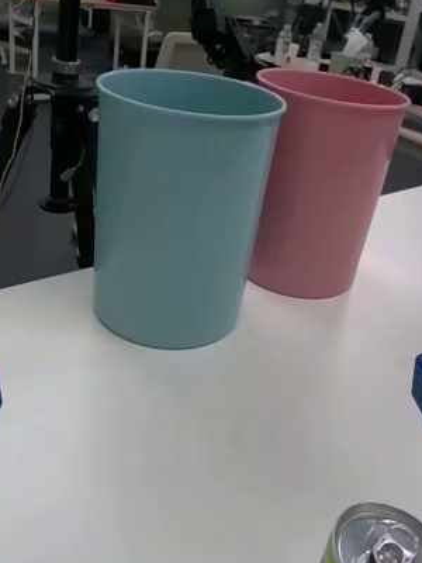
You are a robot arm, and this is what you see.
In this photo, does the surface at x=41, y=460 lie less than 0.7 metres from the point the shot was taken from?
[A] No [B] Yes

[B]

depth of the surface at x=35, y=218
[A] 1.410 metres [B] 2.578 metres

[B]

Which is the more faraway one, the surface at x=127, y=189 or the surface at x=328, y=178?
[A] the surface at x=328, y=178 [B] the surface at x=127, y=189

[A]

